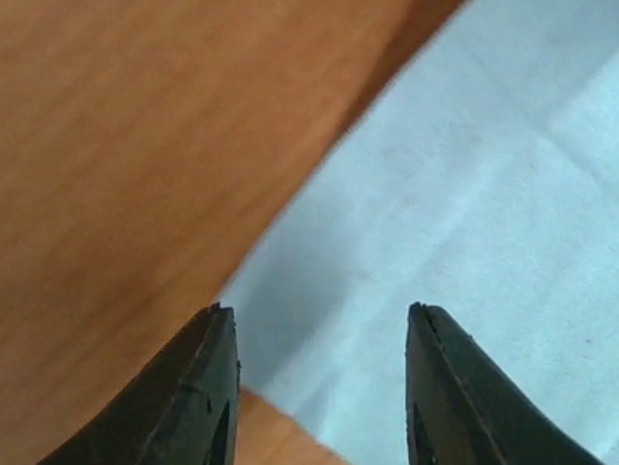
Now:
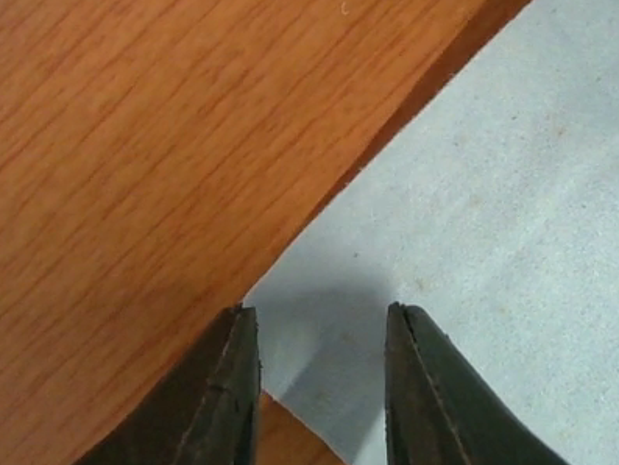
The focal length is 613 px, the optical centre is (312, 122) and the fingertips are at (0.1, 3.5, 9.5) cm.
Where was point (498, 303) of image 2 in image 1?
[431, 285]
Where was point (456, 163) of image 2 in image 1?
[390, 170]
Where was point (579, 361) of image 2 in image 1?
[497, 326]
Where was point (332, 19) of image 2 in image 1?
[270, 19]
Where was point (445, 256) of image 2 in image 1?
[385, 250]
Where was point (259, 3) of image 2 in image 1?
[206, 4]
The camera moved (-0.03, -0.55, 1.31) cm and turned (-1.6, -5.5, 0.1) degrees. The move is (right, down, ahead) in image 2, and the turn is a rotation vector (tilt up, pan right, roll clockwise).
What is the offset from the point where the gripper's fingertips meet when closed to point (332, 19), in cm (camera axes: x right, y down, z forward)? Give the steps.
Match in image 1: (270, 19)
Lens distortion: small
With the camera's turn undone = (270, 19) rotated by (1.6, 5.5, -0.1) degrees = (329, 2)
Disparity in y = 2 - 19 = -17 px
Pixels from centre = 2 - 122 = -120 px
Depth = (focal length × move down - pixels from centre × move ahead) / disparity = (613 × (-0.55) - (-120) × 1.31) / (-17) = (-337.15 - (-157.2)) / (-17) = -179.95 / (-17) = 10.6 cm
Right of the camera = (x - centre x) × depth / focal length = (332 - 312) × 10.6 / 613 = 0.3 cm
Down from the camera = (y - centre y) × depth / focal length = (19 - 122) × 10.6 / 613 = -1.8 cm
Offset = (right, down, depth) - fingertips = (0.3, -1.8, 10.6) - (0.1, 3.5, 9.5) = (0.2, -5.3, 1.1) cm
Between the fingers? no
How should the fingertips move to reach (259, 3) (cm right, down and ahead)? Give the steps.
Match in image 1: (206, 4)
Lens distortion: small
With the camera's turn undone = (206, 4) rotated by (1.6, 5.5, -0.1) degrees = (265, -12)
Disparity in y = -12 - 3 = -15 px
Pixels from centre = -12 - 122 = -134 px
Depth = (focal length × move down - pixels from centre × move ahead) / disparity = (613 × (-0.55) - (-134) × 1.31) / (-15) = (-337.15 - (-175.54)) / (-15) = -161.61 / (-15) = 10.8 cm
Right of the camera = (x - centre x) × depth / focal length = (259 - 312) × 10.8 / 613 = -0.9 cm
Down from the camera = (y - centre y) × depth / focal length = (3 - 122) × 10.8 / 613 = -2.1 cm
Offset = (right, down, depth) - fingertips = (-0.9, -2.1, 10.8) - (0.1, 3.5, 9.5) = (-1.0, -5.6, 1.3) cm
Between the fingers? no
